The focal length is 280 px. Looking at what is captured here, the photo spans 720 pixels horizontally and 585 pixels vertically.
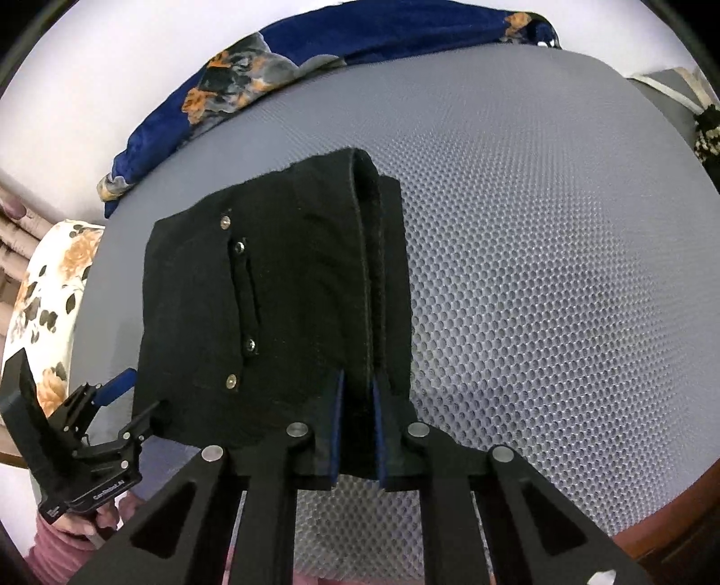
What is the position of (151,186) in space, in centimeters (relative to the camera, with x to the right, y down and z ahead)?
(-41.0, -23.5, 39.8)

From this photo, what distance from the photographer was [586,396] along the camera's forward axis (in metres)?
0.118

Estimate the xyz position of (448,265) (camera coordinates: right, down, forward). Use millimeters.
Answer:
(57, -25, 170)

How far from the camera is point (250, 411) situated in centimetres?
13.7

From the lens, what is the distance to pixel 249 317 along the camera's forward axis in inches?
5.97

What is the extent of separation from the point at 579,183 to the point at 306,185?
206 millimetres

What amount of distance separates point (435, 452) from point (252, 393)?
0.358 ft

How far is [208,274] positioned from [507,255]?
202 mm

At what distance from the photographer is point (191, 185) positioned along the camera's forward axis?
12.55 inches

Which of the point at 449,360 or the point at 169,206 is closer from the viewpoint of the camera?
the point at 449,360

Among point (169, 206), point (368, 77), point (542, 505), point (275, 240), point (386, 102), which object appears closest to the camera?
point (542, 505)

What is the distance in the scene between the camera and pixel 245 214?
0.529 ft

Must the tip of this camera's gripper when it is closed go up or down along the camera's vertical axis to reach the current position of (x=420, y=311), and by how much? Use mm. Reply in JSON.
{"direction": "up", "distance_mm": 33}

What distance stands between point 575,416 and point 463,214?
0.152 meters

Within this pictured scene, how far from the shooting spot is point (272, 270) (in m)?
0.148

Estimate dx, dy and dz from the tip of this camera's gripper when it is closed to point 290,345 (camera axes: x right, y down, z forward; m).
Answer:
(-0.036, -0.016, 0.009)

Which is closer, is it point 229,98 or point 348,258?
point 348,258

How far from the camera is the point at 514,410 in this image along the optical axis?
13.1 centimetres

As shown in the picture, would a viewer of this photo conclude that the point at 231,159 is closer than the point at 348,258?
No

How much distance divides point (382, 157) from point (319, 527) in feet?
0.930

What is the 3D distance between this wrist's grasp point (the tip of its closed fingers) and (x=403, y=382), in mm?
30

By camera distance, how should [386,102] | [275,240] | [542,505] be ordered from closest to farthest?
1. [542,505]
2. [275,240]
3. [386,102]

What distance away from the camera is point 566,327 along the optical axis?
5.31 inches

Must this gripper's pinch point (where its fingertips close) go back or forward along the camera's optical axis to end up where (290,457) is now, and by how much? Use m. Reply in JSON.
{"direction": "back", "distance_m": 0.062}

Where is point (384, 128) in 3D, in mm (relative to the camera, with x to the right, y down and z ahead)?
(24, -171, 231)

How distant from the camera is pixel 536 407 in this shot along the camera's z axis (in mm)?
127

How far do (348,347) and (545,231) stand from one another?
15.2 centimetres
